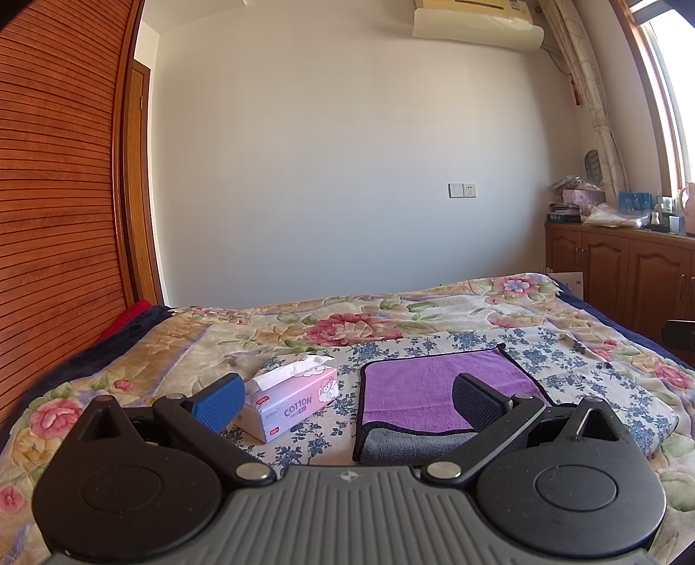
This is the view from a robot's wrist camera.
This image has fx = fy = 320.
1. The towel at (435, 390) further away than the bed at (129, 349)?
Nope.
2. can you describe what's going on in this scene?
a black two-fingered gripper is reaching over a bed covered with flowery bedding. a pink and white tissue box and a purple cloth with dark edging are laid out in front of it. behind the bed there's a plain pale wall, with wooden cabinets and a bright window on the right.
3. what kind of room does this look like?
it looks like a bedroom.
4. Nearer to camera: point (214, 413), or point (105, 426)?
Point (105, 426), I think.
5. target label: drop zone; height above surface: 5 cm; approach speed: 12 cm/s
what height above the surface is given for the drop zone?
5 cm
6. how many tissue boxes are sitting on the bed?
there is one tissue box on the bed.
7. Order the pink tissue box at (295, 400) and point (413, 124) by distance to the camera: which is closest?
The pink tissue box at (295, 400) is closest.
